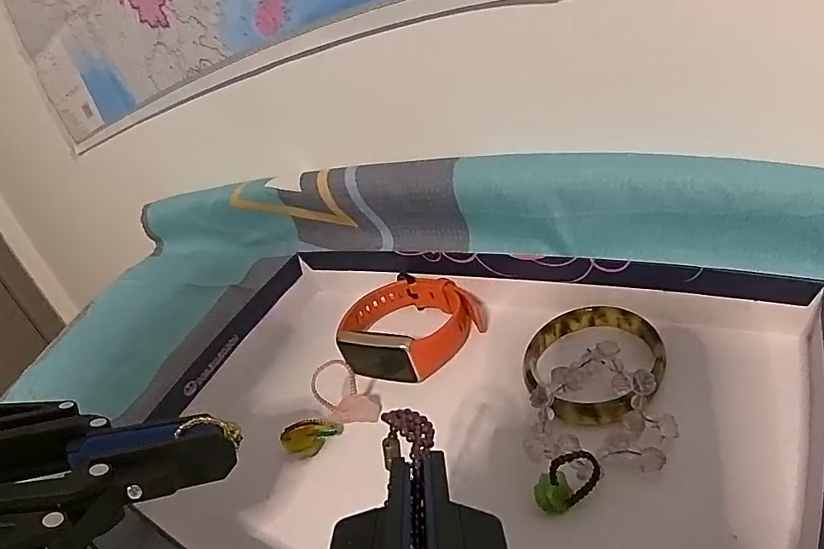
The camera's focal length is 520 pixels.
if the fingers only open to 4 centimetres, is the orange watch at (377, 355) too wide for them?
yes
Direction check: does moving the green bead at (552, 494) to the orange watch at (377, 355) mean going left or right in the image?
left
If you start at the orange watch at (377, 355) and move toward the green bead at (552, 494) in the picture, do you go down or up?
down
